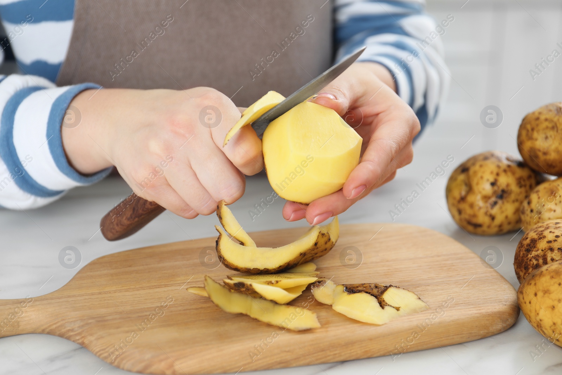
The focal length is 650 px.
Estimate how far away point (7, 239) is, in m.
0.523
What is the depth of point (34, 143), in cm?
48.2
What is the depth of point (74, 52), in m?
0.559
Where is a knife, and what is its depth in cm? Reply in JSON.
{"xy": [149, 211], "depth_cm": 46.2}
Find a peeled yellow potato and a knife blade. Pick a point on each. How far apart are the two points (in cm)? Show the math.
Peeled yellow potato: at (309, 153), depth ≈ 39.3 cm
Knife blade: at (304, 92), depth ≈ 40.5 cm
Difference across the image ≈ 3.8 cm
Depth difference = 40.5 − 39.3 = 1.2 cm
Distance = √(difference across the image² + depth difference²) = √(3.8² + 1.2²) = 4.0 cm
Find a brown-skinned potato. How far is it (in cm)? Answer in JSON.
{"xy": [490, 193], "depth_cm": 49.2}
